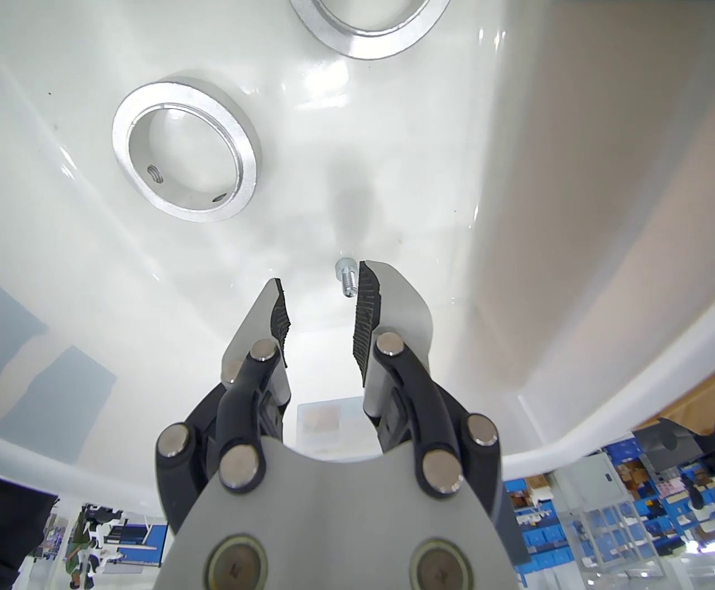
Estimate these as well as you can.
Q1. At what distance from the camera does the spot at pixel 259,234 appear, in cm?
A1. 13.6 centimetres

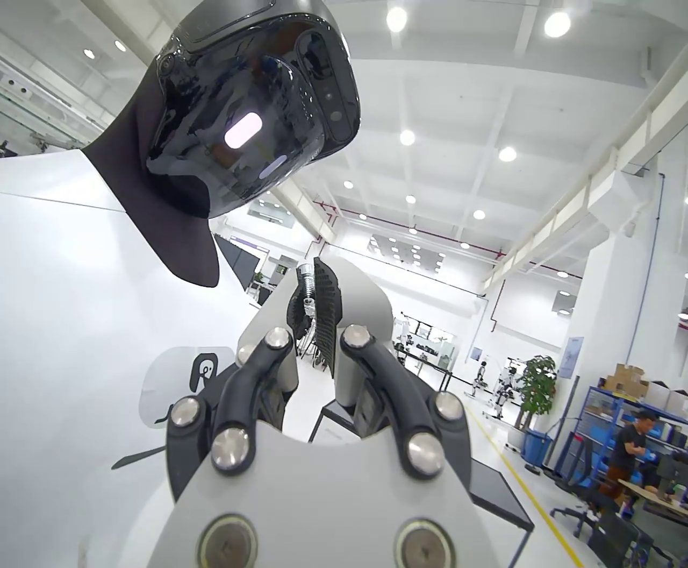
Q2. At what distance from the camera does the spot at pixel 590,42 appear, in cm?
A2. 283.7 centimetres

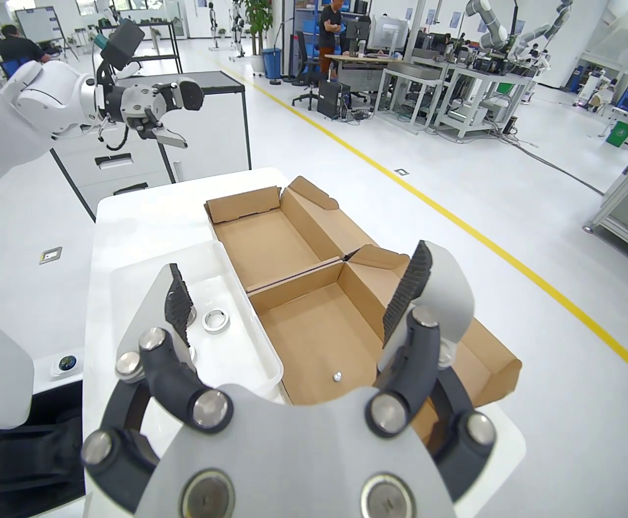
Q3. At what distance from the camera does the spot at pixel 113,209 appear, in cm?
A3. 68.7 centimetres

